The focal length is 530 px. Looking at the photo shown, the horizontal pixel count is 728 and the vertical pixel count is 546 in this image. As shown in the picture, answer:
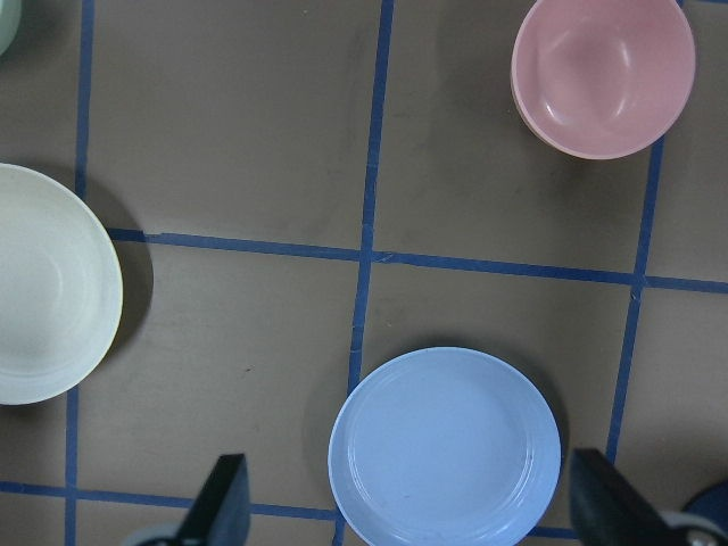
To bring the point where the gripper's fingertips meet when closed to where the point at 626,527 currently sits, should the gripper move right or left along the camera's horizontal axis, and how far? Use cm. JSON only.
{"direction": "right", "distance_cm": 4.5}

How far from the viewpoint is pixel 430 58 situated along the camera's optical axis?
0.439 m

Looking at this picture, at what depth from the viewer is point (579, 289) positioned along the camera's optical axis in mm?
462

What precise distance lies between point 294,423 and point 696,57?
0.466m

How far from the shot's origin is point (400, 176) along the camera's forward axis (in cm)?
45.0

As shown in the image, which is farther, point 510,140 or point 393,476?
point 393,476

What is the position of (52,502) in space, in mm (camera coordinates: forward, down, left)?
(483, 211, 288)

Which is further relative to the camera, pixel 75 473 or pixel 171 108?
pixel 75 473

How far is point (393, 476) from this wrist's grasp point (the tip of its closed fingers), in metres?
0.341

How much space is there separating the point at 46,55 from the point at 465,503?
531 millimetres

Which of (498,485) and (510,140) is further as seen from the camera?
(498,485)

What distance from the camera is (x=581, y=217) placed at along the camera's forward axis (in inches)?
17.90

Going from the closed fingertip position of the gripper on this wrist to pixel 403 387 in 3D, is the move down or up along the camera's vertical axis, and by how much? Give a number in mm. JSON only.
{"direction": "down", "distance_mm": 43}

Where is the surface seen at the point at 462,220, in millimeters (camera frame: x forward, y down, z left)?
(455, -46, -82)

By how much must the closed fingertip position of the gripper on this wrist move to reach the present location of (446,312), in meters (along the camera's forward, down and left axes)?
(0.304, -0.023, -0.058)

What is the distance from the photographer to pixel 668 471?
48.1 cm

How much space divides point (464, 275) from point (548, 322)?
0.086m

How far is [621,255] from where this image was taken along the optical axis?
45.8cm

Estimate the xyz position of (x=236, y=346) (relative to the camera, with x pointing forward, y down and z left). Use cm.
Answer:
(46.7, 6.5, 11.5)

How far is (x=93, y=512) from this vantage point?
485 millimetres

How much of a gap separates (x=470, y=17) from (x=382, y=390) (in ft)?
1.058

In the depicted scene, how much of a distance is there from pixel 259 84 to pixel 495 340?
29.8cm

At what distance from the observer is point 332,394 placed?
1.552 feet

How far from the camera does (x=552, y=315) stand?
46.5 cm

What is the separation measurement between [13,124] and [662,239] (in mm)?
563
